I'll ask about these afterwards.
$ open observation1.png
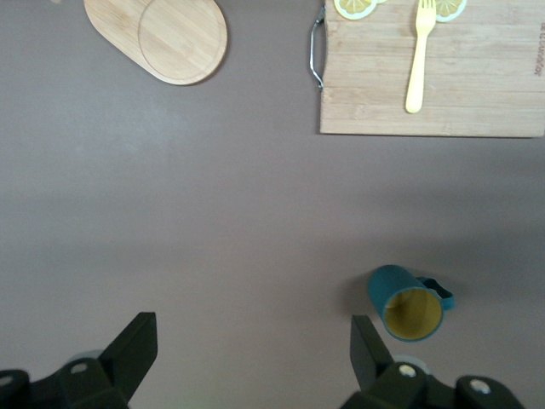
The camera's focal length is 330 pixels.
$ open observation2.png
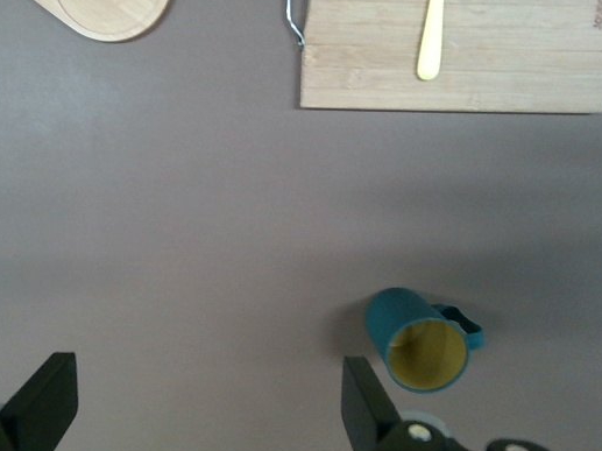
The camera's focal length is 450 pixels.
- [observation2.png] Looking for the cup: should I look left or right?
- Right
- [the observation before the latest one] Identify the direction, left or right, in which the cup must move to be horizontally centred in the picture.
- Left
